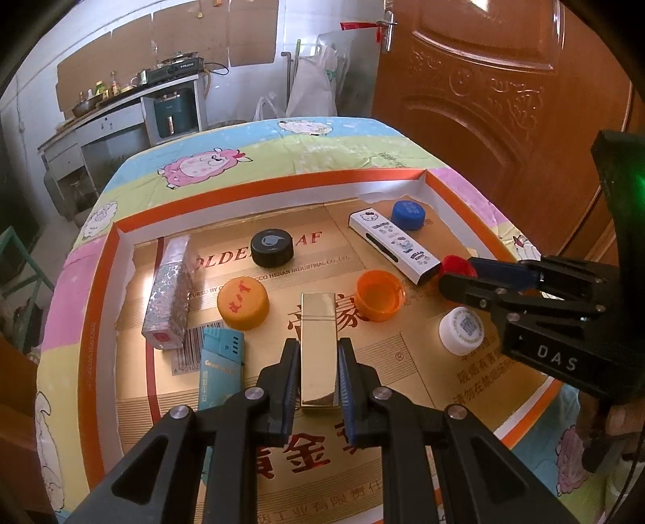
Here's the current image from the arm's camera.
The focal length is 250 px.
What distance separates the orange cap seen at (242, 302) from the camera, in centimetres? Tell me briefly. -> Estimated at 13.0 cm.
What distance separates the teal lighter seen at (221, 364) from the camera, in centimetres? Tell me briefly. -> Estimated at 10.6 cm.
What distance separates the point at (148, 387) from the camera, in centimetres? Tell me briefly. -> Estimated at 10.5 cm.
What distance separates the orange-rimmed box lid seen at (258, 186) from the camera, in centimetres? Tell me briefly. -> Estimated at 18.2 cm.
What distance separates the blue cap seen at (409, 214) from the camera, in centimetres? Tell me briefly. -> Estimated at 19.4 cm.
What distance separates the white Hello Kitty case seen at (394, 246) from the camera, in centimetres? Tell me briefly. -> Estimated at 16.7 cm.
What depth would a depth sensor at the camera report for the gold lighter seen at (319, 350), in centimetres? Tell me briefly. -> Roughly 11.3 cm.
